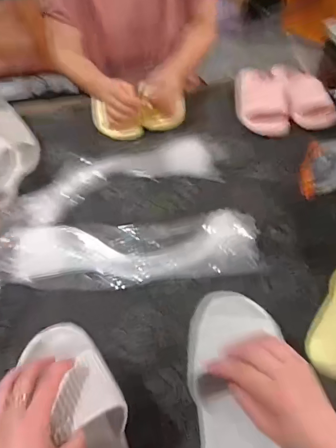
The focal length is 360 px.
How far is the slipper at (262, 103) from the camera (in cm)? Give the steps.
Opposite edges: (262, 71), (262, 136)
Actual span across the line of sight ≈ 16.6 cm
Apparent span = 136 - 71 = 65 px
Depth = focal length * actual span / apparent span = 360 * 16.6 / 65 = 91.9 cm
